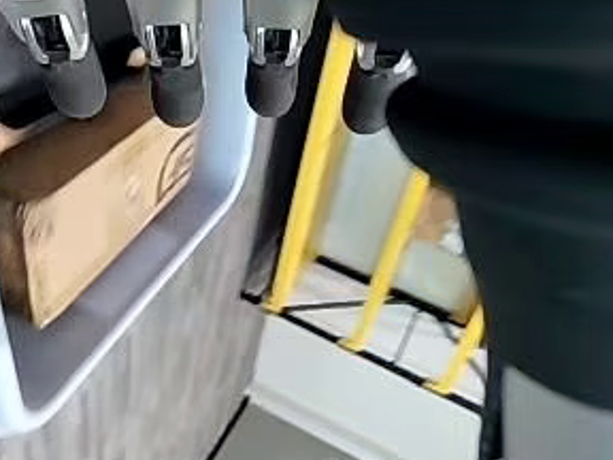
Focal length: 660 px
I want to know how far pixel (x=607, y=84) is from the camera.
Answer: about 5.6 cm
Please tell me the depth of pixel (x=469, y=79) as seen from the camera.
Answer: about 6.5 cm
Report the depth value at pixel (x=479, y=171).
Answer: about 6.5 cm
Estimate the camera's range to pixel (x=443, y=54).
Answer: about 6.3 cm
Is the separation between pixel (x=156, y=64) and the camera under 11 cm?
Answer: no
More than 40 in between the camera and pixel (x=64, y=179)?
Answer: no
